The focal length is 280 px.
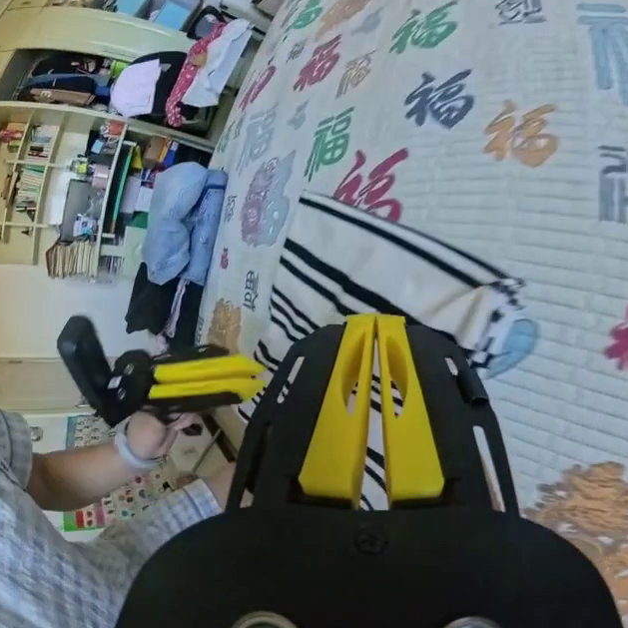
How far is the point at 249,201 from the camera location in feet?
1.562

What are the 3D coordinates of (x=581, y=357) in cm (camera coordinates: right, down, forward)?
(15.7, 2.5, 11.4)

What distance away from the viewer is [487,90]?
6.15 inches

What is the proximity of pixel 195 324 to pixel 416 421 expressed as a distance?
0.687m

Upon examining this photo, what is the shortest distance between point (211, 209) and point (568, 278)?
24.49 inches

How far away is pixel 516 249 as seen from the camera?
0.149 m

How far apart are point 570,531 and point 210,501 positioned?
0.459 m

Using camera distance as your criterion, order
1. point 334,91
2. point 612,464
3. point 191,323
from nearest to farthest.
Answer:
point 612,464 < point 334,91 < point 191,323

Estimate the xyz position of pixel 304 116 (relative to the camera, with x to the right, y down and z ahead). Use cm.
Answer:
(-2.9, -29.6, 36.9)

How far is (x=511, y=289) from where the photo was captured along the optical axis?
14.4 centimetres

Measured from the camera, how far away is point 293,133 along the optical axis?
1.268 ft

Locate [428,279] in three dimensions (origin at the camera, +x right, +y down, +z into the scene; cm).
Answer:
(7.7, -2.5, 17.9)

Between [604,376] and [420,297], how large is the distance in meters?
0.133

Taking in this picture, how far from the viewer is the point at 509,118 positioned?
0.145 metres

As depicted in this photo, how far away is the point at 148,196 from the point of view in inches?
73.46

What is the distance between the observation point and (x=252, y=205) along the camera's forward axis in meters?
0.466

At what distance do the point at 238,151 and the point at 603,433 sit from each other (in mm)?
717

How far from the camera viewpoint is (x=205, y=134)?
1765 millimetres

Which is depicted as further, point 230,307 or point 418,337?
point 230,307

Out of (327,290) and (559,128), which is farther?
(327,290)

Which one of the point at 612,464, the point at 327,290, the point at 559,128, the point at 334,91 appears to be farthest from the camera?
the point at 334,91

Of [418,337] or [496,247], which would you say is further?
[496,247]

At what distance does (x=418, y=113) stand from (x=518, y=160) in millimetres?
112
